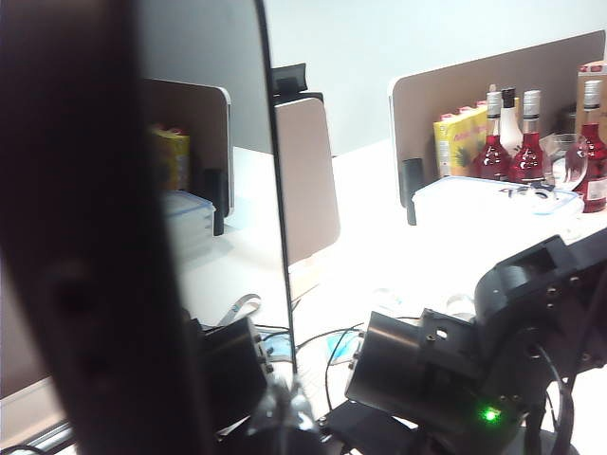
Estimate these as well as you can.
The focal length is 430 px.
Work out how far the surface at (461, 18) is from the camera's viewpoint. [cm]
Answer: approx. 196.6cm
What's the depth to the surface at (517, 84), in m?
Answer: approx. 1.295m
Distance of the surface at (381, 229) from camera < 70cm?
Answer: no
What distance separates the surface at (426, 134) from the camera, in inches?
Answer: approx. 43.2in
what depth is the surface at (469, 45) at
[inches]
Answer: approx. 77.9in
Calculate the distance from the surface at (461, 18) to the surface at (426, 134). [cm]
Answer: approx. 119.1cm
